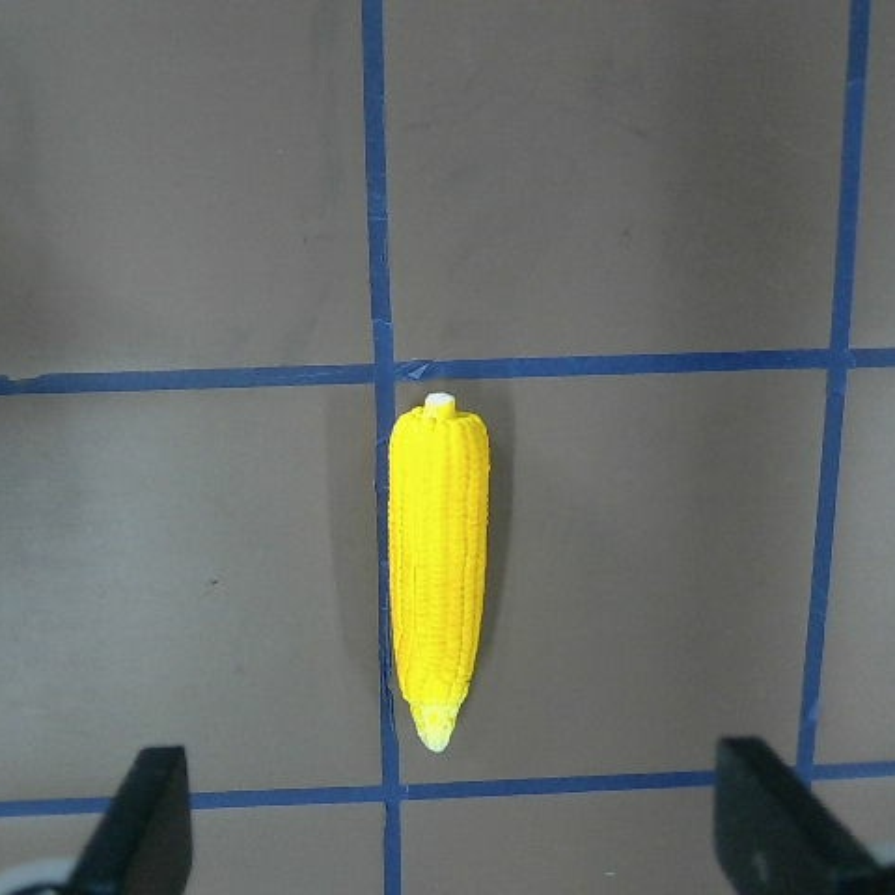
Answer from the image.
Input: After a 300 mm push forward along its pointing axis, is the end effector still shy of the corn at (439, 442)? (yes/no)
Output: No.
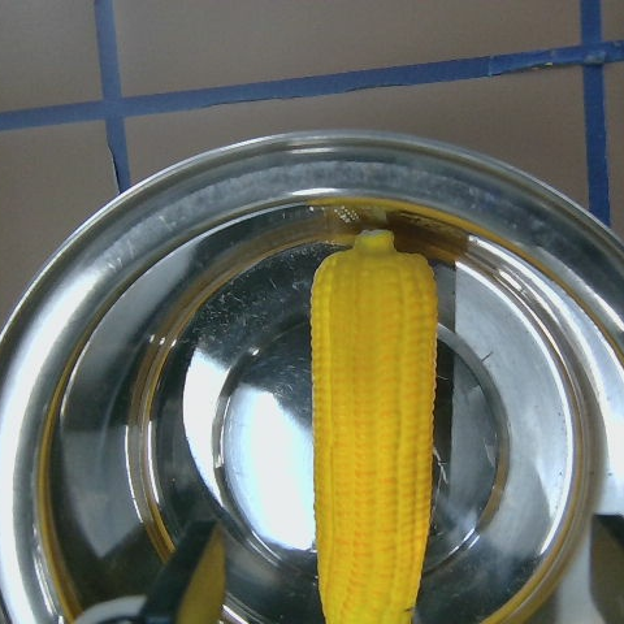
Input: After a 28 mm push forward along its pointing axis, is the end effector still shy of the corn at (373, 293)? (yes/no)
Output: Yes.
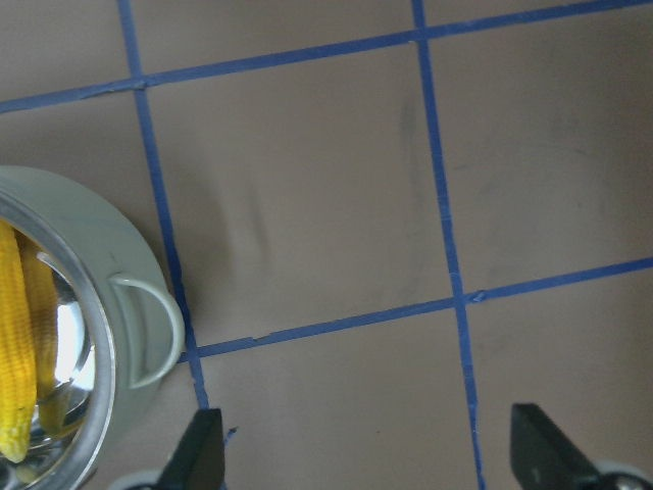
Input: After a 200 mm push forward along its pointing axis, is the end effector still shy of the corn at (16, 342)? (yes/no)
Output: No.
